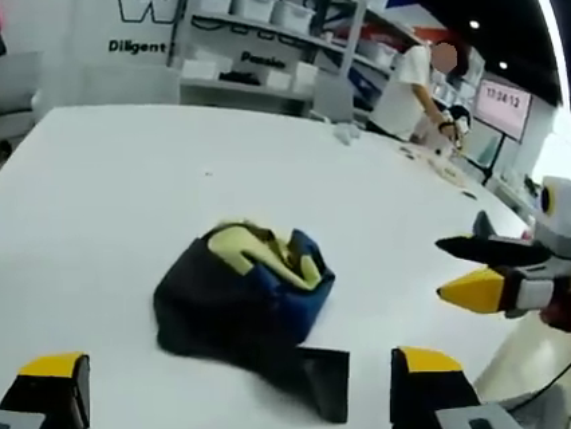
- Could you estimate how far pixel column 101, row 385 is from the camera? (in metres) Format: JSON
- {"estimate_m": 0.188}
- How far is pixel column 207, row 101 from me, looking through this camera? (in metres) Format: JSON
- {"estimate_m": 2.473}
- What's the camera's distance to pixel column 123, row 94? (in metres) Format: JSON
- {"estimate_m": 0.941}
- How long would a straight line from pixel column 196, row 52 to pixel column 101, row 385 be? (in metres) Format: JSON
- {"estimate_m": 2.375}
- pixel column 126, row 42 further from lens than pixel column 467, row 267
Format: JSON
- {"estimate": true}
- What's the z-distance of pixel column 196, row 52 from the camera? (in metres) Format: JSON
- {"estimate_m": 1.969}
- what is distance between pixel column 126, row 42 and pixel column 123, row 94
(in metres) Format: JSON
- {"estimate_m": 1.586}
